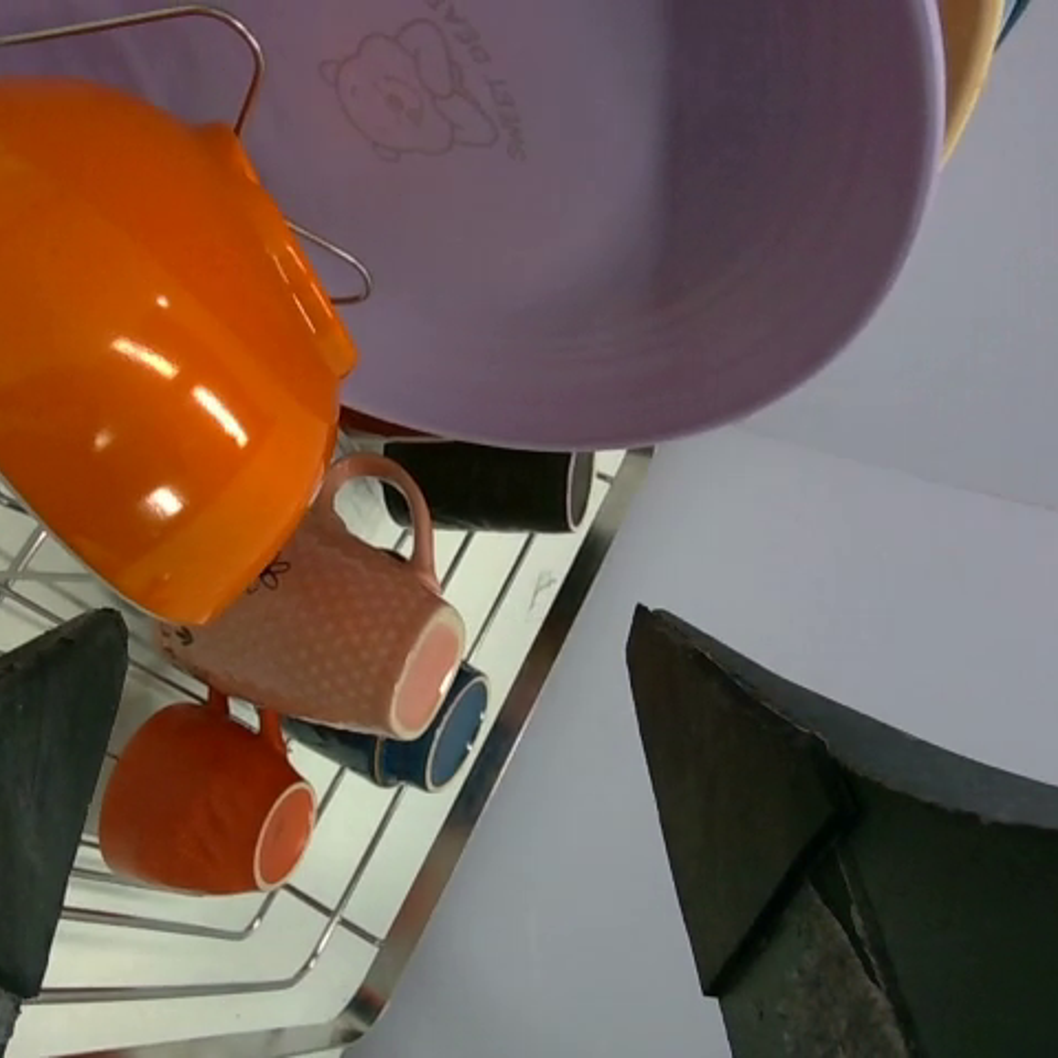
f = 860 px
Question: Which of the blue cup seen at (428, 761) or the orange cup seen at (208, 805) would come nearer the other if slid rightward in the camera's view?
Answer: the orange cup

Question: Suppose the blue cup seen at (428, 761) is rotated so it points at the orange cup seen at (208, 805). Does it then point left or right in the camera's view?
Answer: left

Question: A hand reaching in from which edge of the photo is less likely to knock the pink cup seen at (344, 638), left or right?
Answer: right

